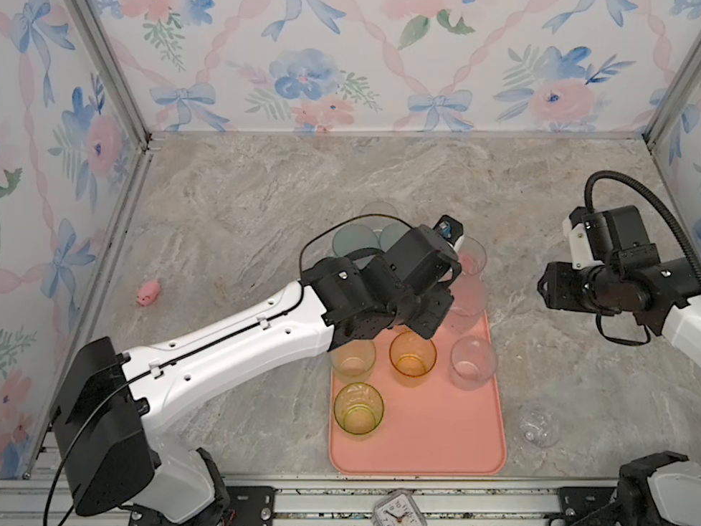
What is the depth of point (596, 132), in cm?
129.1
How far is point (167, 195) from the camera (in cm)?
113.6
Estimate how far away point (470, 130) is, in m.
1.288
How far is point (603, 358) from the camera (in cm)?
91.1
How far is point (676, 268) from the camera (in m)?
0.582
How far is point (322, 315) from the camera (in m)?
0.504
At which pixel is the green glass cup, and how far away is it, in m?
(359, 408), 0.846 m
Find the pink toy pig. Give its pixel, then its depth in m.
(146, 294), 0.956 m
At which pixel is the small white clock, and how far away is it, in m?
(398, 518), 0.738 m
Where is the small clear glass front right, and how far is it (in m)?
(540, 428), 0.824 m
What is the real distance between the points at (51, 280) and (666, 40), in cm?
126.6
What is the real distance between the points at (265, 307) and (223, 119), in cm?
84.0
